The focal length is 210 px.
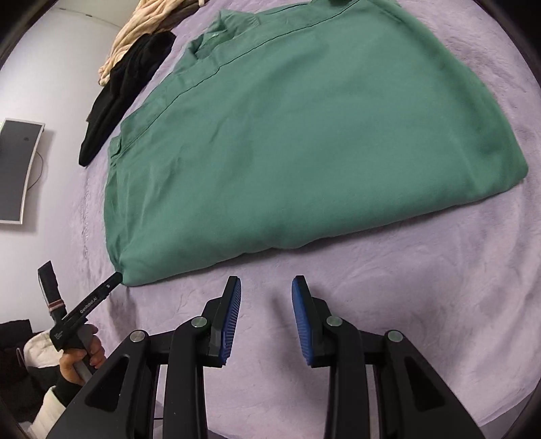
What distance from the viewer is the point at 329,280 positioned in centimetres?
14.6

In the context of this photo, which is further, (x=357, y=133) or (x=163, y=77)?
(x=163, y=77)

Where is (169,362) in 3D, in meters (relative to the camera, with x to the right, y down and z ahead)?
(-0.032, 0.044, 0.054)

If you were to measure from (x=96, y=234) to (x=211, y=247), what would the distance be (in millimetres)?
460

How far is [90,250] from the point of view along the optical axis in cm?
44.2

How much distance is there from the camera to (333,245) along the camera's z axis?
14.8 centimetres

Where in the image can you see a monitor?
(17,168)

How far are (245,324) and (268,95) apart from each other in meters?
0.20

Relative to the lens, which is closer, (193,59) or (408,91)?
(408,91)

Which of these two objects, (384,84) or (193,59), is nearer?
(384,84)

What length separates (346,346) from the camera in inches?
2.42

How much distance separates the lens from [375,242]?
138 mm

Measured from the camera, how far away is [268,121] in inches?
5.94

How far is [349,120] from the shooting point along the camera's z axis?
11.9 cm

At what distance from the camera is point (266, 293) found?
163mm

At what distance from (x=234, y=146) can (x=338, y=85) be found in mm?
98

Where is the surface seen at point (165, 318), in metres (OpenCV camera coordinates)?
(-0.129, 0.115, 0.230)

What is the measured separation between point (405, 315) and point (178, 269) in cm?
20.9
